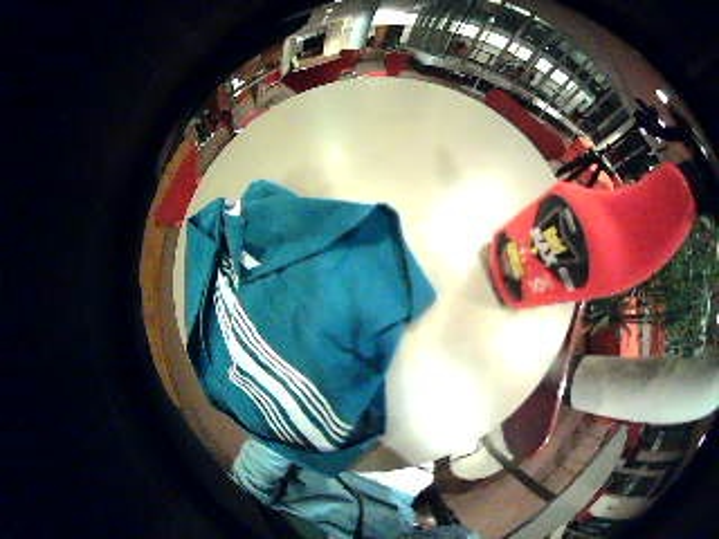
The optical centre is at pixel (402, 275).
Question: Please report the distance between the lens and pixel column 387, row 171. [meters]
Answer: Estimated at 0.22 meters.

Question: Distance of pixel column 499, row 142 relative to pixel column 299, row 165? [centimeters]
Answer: Straight line: 37 centimeters.

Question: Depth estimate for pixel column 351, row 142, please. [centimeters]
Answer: It's 23 centimeters away.

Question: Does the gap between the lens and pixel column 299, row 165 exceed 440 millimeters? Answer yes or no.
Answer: No.

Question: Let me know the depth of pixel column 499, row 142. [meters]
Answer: 0.24 meters, roughly.

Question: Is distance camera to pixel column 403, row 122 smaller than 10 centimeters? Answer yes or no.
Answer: No.

